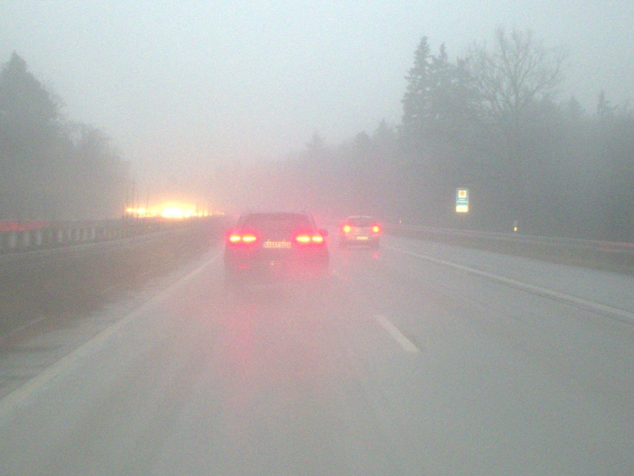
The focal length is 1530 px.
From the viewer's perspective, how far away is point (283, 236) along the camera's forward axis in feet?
84.2

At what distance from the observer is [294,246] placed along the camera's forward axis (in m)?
25.7

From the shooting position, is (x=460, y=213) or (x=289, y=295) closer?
(x=289, y=295)

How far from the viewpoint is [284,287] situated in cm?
2566

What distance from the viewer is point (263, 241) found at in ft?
84.1

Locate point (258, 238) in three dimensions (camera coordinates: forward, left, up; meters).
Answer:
(25.56, 0.98, -0.02)

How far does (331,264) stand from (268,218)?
4.27ft

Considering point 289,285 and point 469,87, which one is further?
point 469,87

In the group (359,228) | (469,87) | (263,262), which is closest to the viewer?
(263,262)

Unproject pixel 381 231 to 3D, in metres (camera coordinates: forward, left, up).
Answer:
(64.61, -2.71, 0.26)

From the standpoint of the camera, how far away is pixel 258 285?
84.2 ft

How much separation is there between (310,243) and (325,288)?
0.79 metres

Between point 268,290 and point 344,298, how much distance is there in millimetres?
1293

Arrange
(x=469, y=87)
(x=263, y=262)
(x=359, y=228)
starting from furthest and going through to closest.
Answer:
(x=469, y=87)
(x=359, y=228)
(x=263, y=262)

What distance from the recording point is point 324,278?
25.7 meters

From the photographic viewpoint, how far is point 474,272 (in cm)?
7964

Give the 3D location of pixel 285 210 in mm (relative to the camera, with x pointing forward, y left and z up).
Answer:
(25750, 532, 459)

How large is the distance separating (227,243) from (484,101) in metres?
55.2

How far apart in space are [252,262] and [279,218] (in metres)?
0.85

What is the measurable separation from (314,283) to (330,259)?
1.57 feet

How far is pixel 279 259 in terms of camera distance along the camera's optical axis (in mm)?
25716

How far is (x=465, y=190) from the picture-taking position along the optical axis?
261 ft
